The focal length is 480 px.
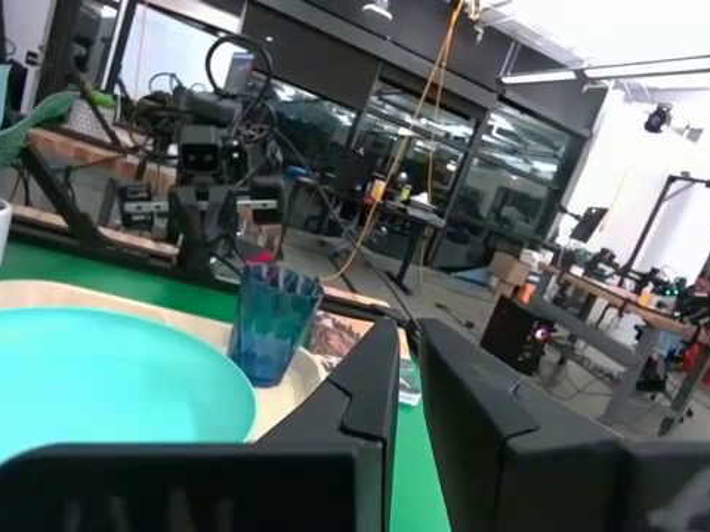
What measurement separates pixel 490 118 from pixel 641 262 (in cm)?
203.7

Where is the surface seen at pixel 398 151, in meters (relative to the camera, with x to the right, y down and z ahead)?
(0.423, -1.104, 4.631)

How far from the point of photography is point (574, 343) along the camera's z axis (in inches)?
140.30

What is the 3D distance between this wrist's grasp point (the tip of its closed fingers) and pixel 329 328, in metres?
0.622

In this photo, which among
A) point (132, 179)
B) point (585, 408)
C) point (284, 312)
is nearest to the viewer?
point (284, 312)

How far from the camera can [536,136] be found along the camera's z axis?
197.85 inches

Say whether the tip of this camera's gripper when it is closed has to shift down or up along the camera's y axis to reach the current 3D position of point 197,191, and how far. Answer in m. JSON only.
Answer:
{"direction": "up", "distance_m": 0.104}

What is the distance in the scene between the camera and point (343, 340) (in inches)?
27.47

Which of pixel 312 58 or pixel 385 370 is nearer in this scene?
pixel 385 370

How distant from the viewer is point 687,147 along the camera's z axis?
4.541 meters

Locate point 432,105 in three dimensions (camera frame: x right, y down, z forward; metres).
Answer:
(0.751, -1.548, 4.615)

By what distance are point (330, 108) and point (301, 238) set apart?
122.4 centimetres

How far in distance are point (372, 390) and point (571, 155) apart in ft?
18.875

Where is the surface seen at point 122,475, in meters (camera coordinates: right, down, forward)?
(-0.017, 0.015, 0.035)

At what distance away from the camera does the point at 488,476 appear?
66 mm

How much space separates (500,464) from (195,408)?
0.407 m

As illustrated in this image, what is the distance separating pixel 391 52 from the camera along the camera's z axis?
14.391 feet

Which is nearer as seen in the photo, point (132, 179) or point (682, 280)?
point (132, 179)

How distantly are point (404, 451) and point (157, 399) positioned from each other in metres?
0.244

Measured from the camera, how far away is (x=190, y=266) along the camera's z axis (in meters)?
0.736

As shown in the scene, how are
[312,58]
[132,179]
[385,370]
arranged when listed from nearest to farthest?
[385,370]
[132,179]
[312,58]

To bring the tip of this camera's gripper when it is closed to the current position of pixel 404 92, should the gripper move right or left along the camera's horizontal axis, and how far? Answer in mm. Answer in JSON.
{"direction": "right", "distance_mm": 454}

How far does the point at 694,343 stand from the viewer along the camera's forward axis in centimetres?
303.0

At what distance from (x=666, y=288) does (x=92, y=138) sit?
3.356 meters

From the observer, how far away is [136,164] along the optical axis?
5.436 feet

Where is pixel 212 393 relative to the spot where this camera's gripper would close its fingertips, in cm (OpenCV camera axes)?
(-14.4, 9.8, 33.2)

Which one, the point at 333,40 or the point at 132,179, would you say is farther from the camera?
the point at 333,40
